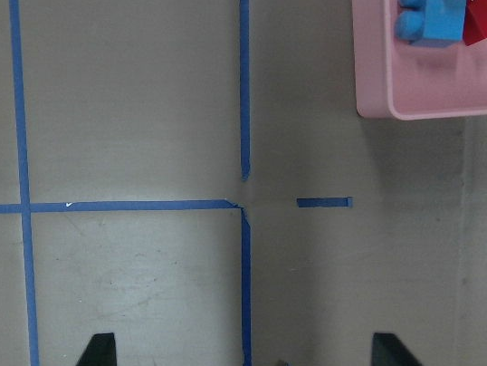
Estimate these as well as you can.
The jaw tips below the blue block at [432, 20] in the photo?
yes

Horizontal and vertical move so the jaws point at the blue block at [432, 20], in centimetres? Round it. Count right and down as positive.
[20, -19]

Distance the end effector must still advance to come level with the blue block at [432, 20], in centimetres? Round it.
27

